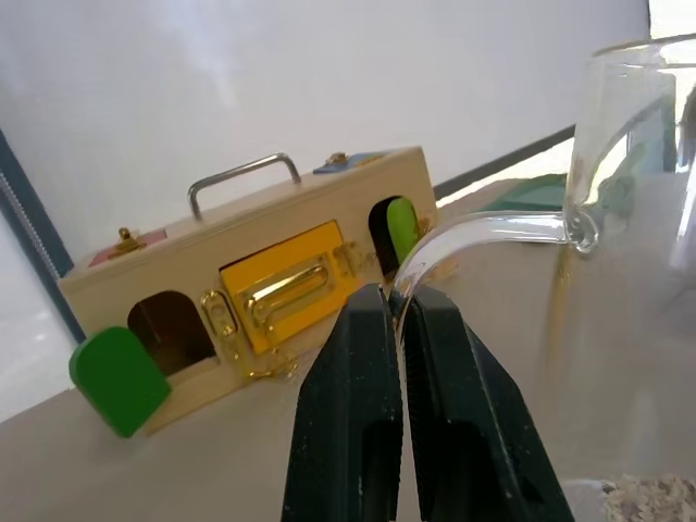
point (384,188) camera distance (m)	0.374
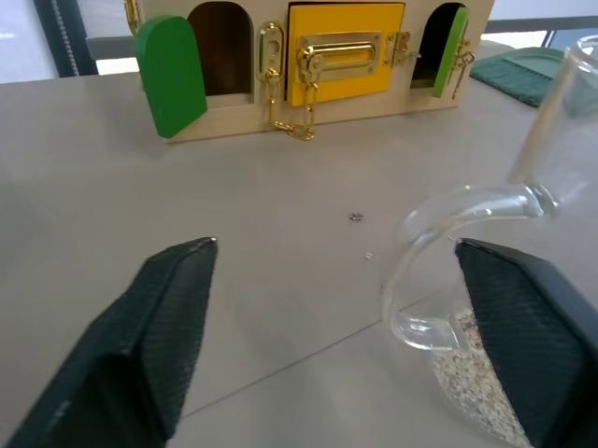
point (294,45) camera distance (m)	0.273
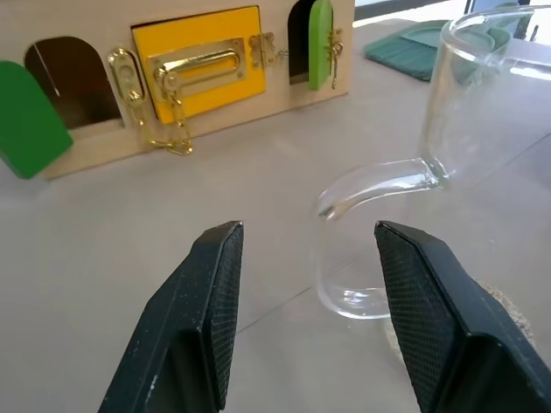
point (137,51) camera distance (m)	0.250
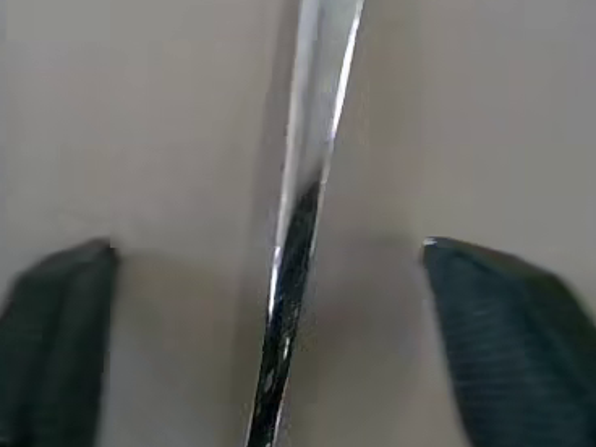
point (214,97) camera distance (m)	0.103
